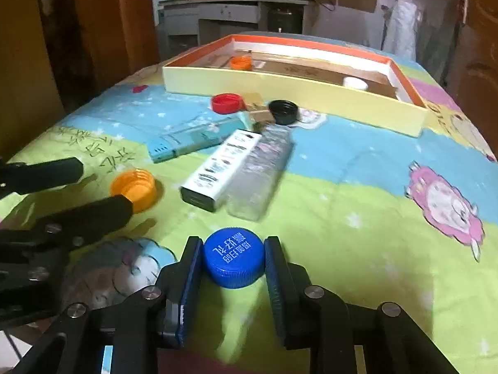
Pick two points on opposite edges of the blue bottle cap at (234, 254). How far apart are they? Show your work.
Actual size ≈ 2.9 cm
Edges: (234, 227), (234, 289)
Apparent size = 289 − 227 = 62 px
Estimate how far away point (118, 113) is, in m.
0.25
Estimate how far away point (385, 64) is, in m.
0.35
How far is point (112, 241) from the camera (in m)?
0.13
